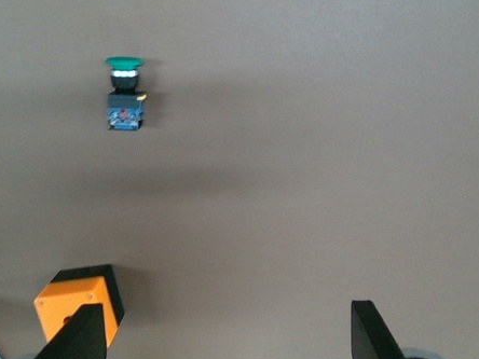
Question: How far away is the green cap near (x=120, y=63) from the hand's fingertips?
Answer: I estimate 344 millimeters.

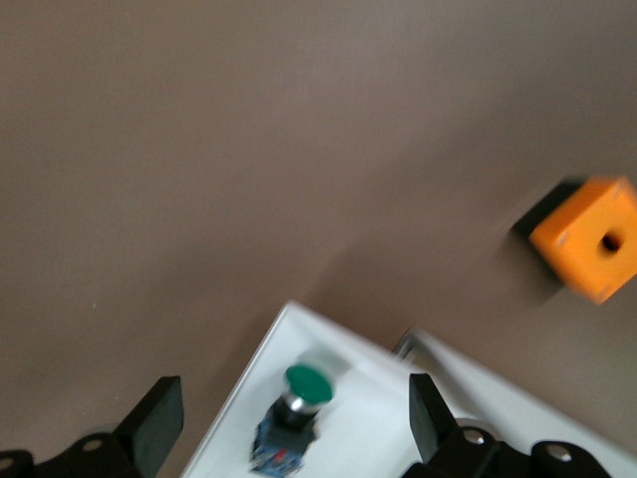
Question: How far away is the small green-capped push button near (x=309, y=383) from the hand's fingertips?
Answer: I estimate 123 millimeters.

